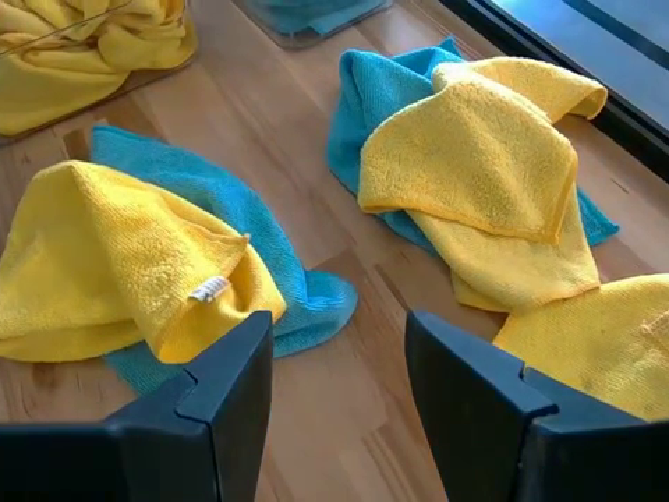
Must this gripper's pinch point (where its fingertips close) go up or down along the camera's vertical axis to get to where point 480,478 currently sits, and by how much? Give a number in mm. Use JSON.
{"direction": "down", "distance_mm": 18}

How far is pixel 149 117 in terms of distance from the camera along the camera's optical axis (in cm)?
42.2

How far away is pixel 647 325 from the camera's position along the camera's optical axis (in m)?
0.286

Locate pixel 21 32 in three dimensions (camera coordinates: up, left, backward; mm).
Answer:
(189, 271, -370)

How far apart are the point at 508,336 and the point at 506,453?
24.7cm

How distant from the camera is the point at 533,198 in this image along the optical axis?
318mm

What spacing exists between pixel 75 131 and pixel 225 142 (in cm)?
15.1

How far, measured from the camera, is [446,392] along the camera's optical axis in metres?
0.084

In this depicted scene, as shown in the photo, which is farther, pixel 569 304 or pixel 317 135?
pixel 317 135

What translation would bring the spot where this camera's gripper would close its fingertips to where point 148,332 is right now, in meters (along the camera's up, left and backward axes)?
(-0.029, 0.111, -0.145)

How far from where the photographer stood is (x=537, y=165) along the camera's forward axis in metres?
0.312

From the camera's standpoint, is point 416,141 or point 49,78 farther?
point 49,78

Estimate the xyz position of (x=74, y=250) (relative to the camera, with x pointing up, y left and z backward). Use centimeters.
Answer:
(0.0, 18.0, -30.0)

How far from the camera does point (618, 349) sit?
29.4 cm

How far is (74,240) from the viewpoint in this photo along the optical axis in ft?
0.985

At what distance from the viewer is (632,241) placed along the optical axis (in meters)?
0.340

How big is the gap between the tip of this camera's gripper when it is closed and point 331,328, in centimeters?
19.4

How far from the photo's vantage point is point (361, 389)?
294mm

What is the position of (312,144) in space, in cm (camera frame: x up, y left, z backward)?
(9.4, 2.0, -39.8)

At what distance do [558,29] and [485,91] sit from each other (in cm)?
180.2

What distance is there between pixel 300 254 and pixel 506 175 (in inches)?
6.06

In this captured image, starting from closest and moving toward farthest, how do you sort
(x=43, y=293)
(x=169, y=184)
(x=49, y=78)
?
(x=43, y=293)
(x=169, y=184)
(x=49, y=78)

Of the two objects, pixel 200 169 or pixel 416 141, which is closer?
pixel 416 141

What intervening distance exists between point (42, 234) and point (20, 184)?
117 mm

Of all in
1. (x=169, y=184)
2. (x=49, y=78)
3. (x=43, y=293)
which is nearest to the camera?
(x=43, y=293)

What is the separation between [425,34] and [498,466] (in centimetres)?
47.2

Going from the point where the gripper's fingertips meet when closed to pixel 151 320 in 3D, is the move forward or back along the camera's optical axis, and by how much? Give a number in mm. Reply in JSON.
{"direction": "forward", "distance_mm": 144}
